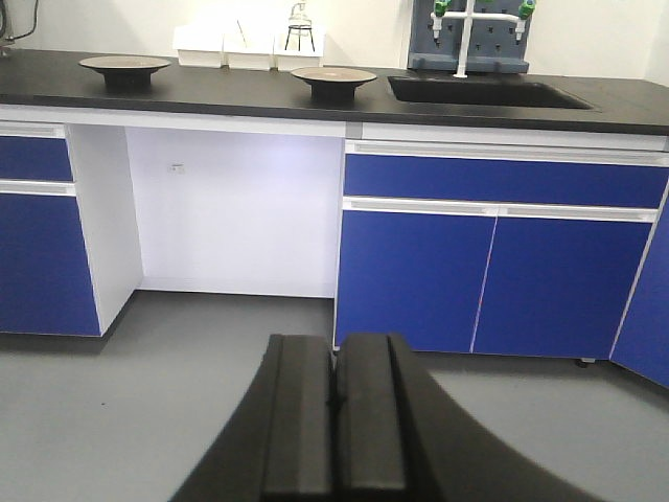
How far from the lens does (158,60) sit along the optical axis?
1.432 metres

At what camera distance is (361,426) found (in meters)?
0.085

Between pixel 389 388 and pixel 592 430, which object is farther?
pixel 592 430

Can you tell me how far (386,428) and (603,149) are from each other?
1.333 meters

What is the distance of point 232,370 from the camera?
1.506 m

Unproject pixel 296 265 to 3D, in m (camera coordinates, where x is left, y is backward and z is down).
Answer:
(0.130, -1.795, 0.106)

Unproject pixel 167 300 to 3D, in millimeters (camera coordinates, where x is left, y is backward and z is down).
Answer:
(583, -1825, 232)

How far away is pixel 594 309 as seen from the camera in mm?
1414

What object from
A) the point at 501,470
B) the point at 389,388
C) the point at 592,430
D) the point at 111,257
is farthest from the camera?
the point at 111,257

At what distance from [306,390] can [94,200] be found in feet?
4.846

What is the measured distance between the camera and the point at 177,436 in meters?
1.277

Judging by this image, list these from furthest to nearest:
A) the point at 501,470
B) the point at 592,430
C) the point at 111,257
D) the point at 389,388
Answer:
the point at 111,257, the point at 592,430, the point at 389,388, the point at 501,470

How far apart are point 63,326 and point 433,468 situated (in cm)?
163.3

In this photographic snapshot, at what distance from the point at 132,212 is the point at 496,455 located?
1.753 meters

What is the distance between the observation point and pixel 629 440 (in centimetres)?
130.4

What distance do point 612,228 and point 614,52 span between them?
2.866 ft

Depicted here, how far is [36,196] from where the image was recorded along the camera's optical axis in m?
1.311

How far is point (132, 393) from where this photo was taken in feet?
4.620

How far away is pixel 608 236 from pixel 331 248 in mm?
831

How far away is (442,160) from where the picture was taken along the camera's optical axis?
1.252 m

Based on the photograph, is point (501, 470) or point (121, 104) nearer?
point (501, 470)

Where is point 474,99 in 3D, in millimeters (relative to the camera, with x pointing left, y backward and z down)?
(-455, -1686, -438)

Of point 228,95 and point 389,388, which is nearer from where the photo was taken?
point 389,388
